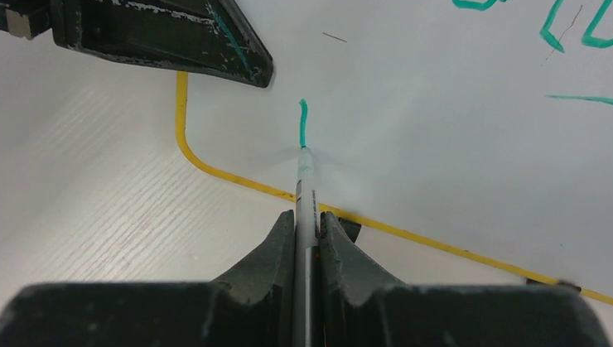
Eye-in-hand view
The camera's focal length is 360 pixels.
Of the surface at (533, 222) and the surface at (124, 36), the one in front from the camera's view is the surface at (124, 36).
The camera depth at the surface at (157, 82) is 24.9cm.
Along the camera's viewing axis, the surface at (110, 270) is 22.3cm out.
Seen from the camera, the surface at (187, 24) lies further off than the surface at (364, 260) by about 6.1cm.
From the viewpoint of this photo, the surface at (418, 21) is 15.1cm away.
Taking depth into account, the surface at (124, 36) and the surface at (364, 260) are 13.5cm apart.
